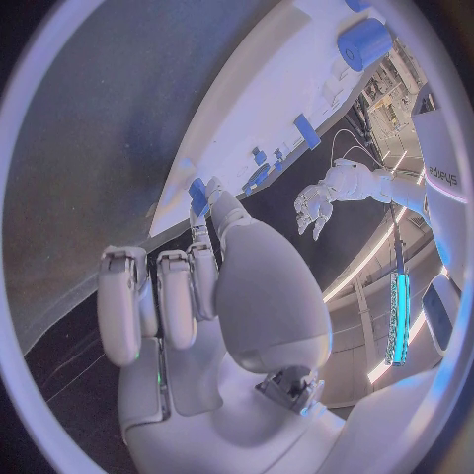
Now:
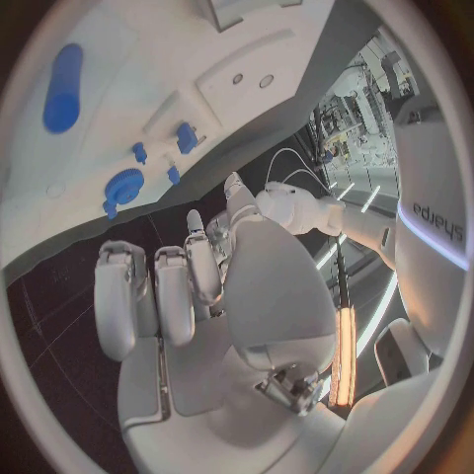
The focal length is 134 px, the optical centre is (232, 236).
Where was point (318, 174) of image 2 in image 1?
[369, 148]
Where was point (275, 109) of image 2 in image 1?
[334, 111]
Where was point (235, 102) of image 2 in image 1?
[319, 119]
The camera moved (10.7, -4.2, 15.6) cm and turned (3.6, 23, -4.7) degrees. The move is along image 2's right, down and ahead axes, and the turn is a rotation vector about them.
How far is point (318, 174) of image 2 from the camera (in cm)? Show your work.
Match in image 1: (369, 148)
Lens distortion: too large to triangulate
Depth by eye ≈ 65.0 cm
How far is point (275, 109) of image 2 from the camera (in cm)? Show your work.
Match in image 1: (334, 111)
Lens distortion: too large to triangulate
Depth by eye ≈ 22.7 cm
